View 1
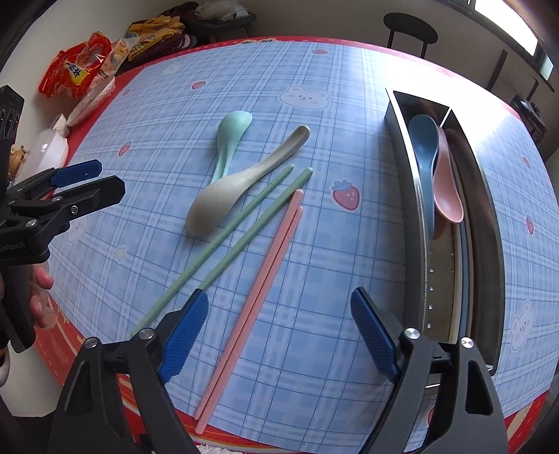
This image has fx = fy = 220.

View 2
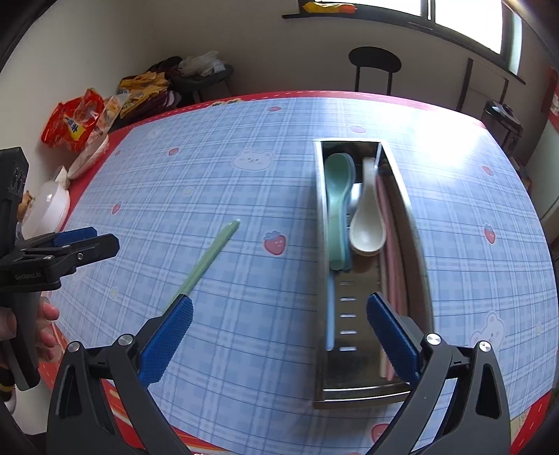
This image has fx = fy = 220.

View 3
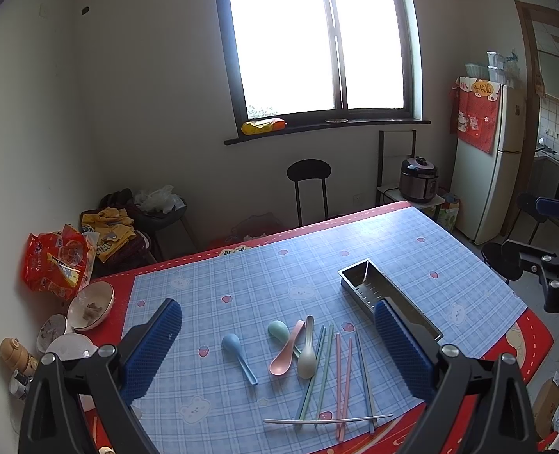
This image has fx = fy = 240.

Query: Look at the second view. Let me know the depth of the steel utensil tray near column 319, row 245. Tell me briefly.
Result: Estimated at 18.2 cm.
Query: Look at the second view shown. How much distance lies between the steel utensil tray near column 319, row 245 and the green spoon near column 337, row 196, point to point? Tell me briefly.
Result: Roughly 7.3 cm.
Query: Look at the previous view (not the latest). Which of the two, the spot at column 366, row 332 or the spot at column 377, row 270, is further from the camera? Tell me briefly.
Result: Farther: the spot at column 377, row 270
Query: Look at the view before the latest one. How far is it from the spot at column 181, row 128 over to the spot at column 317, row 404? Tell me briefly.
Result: It comes to 54.4 cm.
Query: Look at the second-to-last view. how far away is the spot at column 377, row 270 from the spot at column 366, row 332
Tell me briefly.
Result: Approximately 6.5 cm.
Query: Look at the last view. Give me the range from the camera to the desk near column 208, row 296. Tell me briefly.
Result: The depth is 60.4 cm.
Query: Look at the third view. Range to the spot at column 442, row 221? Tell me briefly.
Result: Maybe 168.1 cm.
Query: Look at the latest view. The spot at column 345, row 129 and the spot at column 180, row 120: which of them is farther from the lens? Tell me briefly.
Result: Farther: the spot at column 345, row 129
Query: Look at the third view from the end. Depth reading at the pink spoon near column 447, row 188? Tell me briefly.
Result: About 15.6 cm from the camera.
